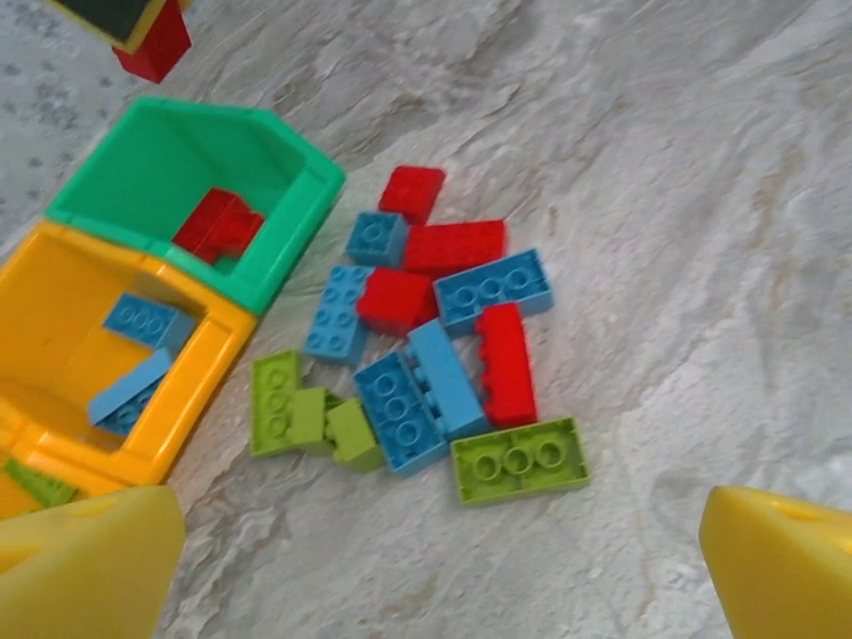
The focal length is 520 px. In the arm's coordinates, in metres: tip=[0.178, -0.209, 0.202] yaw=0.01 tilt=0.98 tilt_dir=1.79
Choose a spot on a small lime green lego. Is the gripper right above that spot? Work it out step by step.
Small lime green lego: at (360, 451)
Spot straight below the gripper: (559, 571)
Error right in the picture ≈ -0.092 m
Error up in the picture ≈ 0.056 m
Picture right, in the arm's axes = (cos(yaw), sin(yaw)) = (cos(0.01), sin(0.01)) = (1.000, 0.010)
Picture up, in the arm's axes = (-sin(yaw), cos(yaw)) = (-0.010, 1.000)
Move = error right × picture right + error up × picture up = -0.092 × (1.000, 0.010) + 0.056 × (-0.010, 1.000) = (-0.093, 0.055) m
New position = tip + move = (0.178, -0.209) + (-0.093, 0.055) = (0.085, -0.154) m
Length of the move = √((-0.093)² + 0.055²) = 0.108 m
Lined up (within 0.02 m)? 0.108 ≥ 0.02, so no
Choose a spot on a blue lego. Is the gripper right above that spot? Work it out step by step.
Blue lego: at (515, 278)
Spot straight below the gripper: (559, 571)
Error right in the picture ≈ -0.005 m
Error up in the picture ≈ 0.154 m
Picture right, in the arm's axes = (cos(yaw), sin(yaw)) = (cos(0.01), sin(0.01)) = (1.000, 0.010)
Picture up, in the arm's axes = (-sin(yaw), cos(yaw)) = (-0.010, 1.000)
Move = error right × picture right + error up × picture up = -0.005 × (1.000, 0.010) + 0.154 × (-0.010, 1.000) = (-0.007, 0.154) m
New position = tip + move = (0.178, -0.209) + (-0.007, 0.154) = (0.171, -0.055) m
Length of the move = √((-0.007)² + 0.154²) = 0.154 m
Lined up (within 0.02 m)? 0.154 ≥ 0.02, so no
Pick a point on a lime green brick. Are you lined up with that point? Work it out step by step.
Lime green brick: at (515, 462)
Spot straight below the gripper: (559, 571)
Error right in the picture ≈ -0.015 m
Error up in the picture ≈ 0.049 m
Picture right, in the arm's axes = (cos(yaw), sin(yaw)) = (cos(0.01), sin(0.01)) = (1.000, 0.010)
Picture up, in the arm's axes = (-sin(yaw), cos(yaw)) = (-0.010, 1.000)
Move = error right × picture right + error up × picture up = -0.015 × (1.000, 0.010) + 0.049 × (-0.010, 1.000) = (-0.015, 0.049) m
New position = tip + move = (0.178, -0.209) + (-0.015, 0.049) = (0.163, -0.160) m
Length of the move = √((-0.015)² + 0.049²) = 0.051 m
Lined up (within 0.02 m)? 0.051 ≥ 0.02, so no
